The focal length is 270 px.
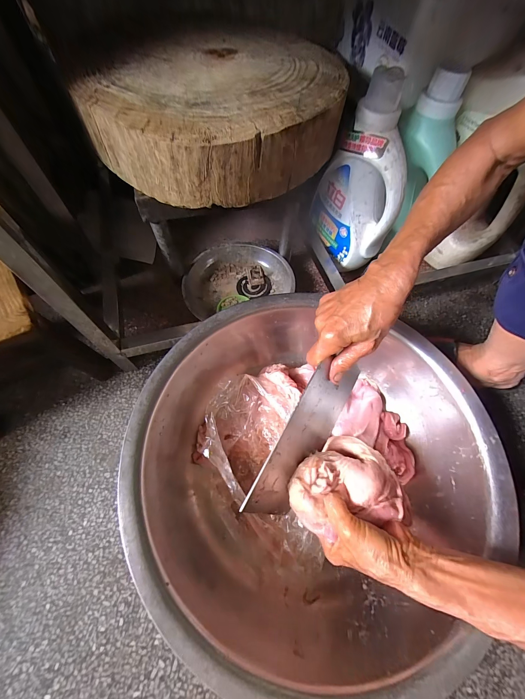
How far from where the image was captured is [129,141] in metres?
0.323

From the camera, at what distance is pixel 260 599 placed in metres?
0.320

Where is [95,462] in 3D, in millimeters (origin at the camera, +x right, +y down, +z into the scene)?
(-252, 170, 410)

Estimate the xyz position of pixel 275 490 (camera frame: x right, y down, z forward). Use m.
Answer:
(0.015, 0.162, 0.312)

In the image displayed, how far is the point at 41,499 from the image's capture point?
387 millimetres

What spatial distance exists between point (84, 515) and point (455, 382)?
542mm

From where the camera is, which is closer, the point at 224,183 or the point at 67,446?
the point at 224,183

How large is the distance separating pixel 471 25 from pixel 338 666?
2.781 ft

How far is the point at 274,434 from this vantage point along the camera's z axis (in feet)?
1.296

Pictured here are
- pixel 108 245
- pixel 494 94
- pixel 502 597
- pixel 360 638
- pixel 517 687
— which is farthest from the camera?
pixel 108 245

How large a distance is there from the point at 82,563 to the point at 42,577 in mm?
47

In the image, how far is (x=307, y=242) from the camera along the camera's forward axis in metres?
0.589

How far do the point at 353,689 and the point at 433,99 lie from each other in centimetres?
72.3

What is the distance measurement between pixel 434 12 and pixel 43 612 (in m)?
0.957

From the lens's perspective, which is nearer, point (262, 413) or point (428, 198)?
point (428, 198)

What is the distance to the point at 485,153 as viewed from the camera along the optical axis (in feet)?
0.905

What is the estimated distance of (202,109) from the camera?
1.048 feet

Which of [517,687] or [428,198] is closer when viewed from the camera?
[428,198]

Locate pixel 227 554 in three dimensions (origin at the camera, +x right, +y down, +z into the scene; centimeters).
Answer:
(-4.4, 26.3, 34.9)

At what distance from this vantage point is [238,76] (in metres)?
0.363

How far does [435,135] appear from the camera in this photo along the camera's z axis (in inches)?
17.21

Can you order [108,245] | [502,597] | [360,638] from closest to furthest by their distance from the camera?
1. [502,597]
2. [360,638]
3. [108,245]

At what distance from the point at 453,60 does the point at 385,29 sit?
4.87 inches
